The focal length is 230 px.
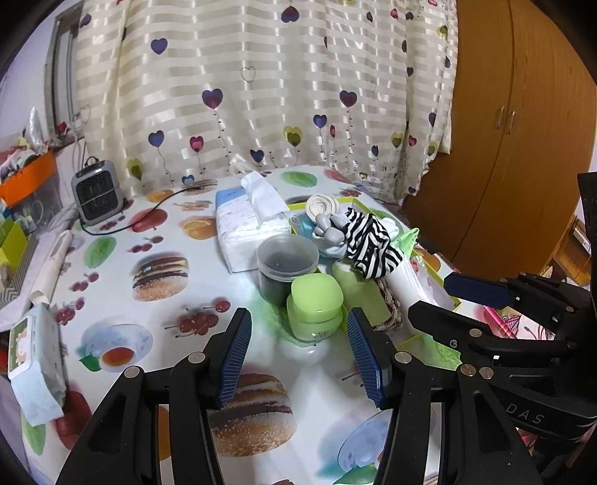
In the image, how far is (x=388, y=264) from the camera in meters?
0.244

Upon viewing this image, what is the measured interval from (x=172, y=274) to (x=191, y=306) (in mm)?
68

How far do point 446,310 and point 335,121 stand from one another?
78.7 centimetres

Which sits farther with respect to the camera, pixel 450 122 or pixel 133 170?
pixel 450 122

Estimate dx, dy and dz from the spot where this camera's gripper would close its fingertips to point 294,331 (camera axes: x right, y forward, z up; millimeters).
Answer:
(-3, 93, -44)

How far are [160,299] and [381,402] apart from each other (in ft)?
0.940

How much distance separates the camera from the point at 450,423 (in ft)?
0.156

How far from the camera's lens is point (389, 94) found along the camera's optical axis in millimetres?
681

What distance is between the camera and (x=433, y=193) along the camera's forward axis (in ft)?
3.069

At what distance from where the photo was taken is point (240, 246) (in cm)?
27.4

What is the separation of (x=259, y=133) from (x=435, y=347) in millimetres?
688

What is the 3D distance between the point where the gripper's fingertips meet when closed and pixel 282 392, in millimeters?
116

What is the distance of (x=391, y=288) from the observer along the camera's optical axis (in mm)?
245

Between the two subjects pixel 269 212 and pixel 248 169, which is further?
pixel 248 169

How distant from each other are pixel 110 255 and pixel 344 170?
2.708 ft

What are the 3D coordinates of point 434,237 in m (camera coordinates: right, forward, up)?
(0.682, 1.003, 0.081)

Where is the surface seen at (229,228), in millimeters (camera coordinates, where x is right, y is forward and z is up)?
(-85, 279, 31)

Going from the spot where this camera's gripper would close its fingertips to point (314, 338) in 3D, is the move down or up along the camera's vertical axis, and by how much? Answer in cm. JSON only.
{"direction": "down", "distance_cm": 5.2}

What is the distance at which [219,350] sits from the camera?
0.269 feet

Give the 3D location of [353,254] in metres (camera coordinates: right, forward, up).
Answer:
(0.064, 0.262, -0.001)

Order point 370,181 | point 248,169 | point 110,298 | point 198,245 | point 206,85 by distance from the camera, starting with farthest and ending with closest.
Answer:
point 370,181 > point 248,169 > point 206,85 > point 198,245 > point 110,298

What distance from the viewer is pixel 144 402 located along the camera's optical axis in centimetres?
5.2

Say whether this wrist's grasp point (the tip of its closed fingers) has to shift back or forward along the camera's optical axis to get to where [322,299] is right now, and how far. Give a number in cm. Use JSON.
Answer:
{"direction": "forward", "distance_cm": 7.7}

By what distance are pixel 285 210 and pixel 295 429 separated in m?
0.239

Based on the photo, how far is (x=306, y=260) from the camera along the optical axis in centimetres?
24.6

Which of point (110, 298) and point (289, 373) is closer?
point (289, 373)

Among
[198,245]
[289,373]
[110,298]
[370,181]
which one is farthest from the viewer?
[370,181]
